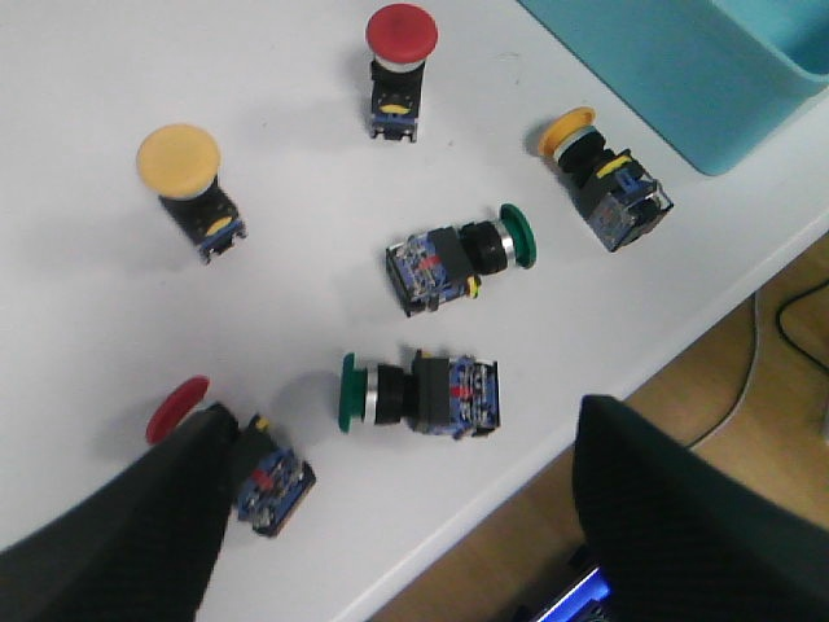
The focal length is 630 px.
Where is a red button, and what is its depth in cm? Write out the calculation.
Pixel: (402, 33)
Edge pixels: (367, 33), (437, 33)
Size in pixels = 437 − 367 = 70 px
Real size ≈ 3.8 cm
Depth = focal length × real size / size in pixels = 630 × 3.8 / 70 = 34.2 cm
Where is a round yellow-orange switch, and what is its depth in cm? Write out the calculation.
Pixel: (179, 158)
Edge pixels: (151, 188), (207, 132)
Size in pixels = √((207 − 151)² + (188 − 132)²) = 79 px
Real size ≈ 3.8 cm
Depth = focal length × real size / size in pixels = 630 × 3.8 / 79 = 30.3 cm
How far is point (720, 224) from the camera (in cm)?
37.9
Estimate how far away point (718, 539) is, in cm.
7.1
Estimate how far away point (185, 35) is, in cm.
42.7
